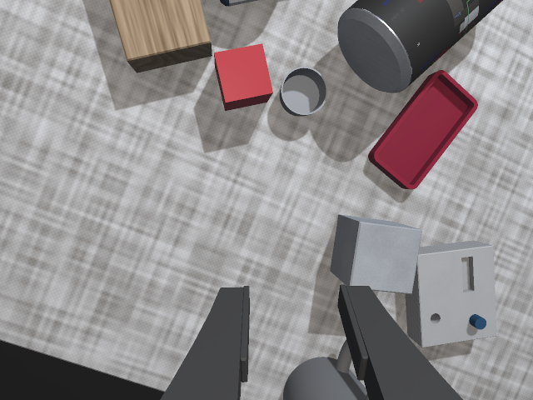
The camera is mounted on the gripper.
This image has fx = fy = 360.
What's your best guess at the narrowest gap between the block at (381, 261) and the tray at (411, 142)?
0.028 m
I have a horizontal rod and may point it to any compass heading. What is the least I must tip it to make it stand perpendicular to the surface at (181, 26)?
90°
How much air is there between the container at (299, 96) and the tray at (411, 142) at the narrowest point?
0.054 m
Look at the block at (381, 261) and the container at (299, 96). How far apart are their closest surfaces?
0.079 m
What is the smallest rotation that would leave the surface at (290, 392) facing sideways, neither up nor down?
5°
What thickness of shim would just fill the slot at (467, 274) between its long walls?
0.009 m
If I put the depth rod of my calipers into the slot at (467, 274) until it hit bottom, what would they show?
0.005 m
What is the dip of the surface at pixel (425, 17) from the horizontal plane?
7°
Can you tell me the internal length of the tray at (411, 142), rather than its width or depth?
0.081 m
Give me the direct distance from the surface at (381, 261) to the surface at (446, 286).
0.074 m
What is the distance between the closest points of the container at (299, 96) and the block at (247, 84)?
0.008 m
